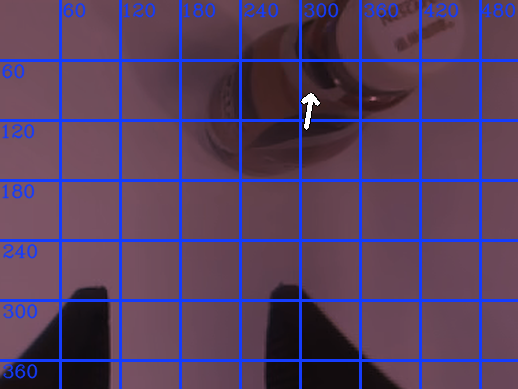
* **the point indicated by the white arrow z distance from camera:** 22.2 cm.
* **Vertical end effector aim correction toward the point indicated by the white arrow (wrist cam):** Up.
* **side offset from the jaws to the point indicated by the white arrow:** 4.2 cm to the right.
